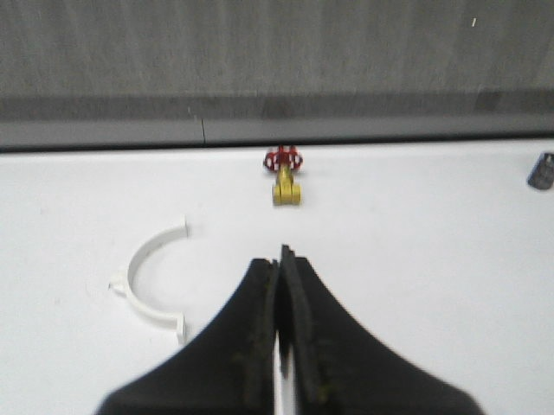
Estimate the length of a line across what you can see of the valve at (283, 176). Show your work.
Physical size ≈ 7.6 cm
Edge pixels: (283, 145), (283, 204)
Size in the image = 204 − 145 = 59 px
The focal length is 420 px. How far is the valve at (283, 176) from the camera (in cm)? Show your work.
Distance = focal length × physical size ÷ size in the image = 420 × 7.6 ÷ 59 = 54.1 cm
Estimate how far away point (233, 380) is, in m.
0.063
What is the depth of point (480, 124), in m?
0.620
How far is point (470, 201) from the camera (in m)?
0.536
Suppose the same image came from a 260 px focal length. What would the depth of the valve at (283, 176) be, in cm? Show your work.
Distance = focal length × physical size ÷ size in the image = 260 × 7.6 ÷ 59 = 33.5 cm
